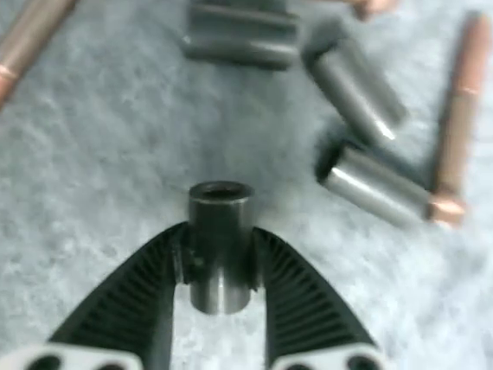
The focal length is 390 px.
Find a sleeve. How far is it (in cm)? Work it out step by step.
Pixel: (218, 241)
Edges: (207, 181), (222, 313)
Apparent size = sqrt((222 - 207)**2 + (313 - 181)**2) = 133 px
Actual size ~ 3.8 cm
Depth = focal length * actual size / apparent size = 390 * 3.8 / 133 = 11.1 cm
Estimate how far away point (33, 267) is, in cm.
12.4
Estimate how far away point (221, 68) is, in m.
0.128
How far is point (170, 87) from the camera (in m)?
0.126
